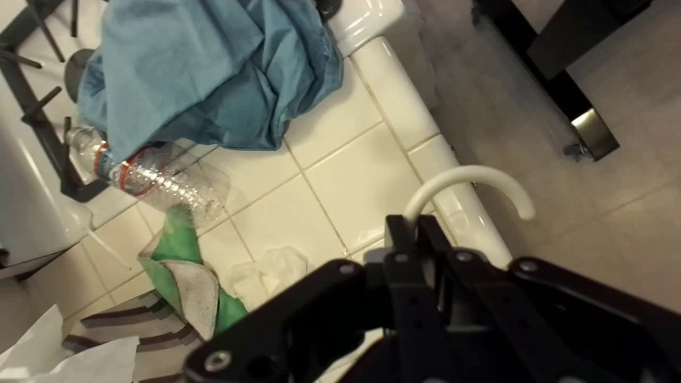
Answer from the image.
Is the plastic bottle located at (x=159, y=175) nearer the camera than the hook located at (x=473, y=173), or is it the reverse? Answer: the hook
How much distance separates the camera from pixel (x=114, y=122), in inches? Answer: approx. 16.2 in
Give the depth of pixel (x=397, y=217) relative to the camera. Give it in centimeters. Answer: approx. 16.4 cm
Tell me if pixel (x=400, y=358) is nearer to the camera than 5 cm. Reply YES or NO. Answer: NO
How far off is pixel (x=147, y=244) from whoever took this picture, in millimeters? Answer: approx. 512 mm
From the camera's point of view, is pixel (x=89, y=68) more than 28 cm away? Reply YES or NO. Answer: YES
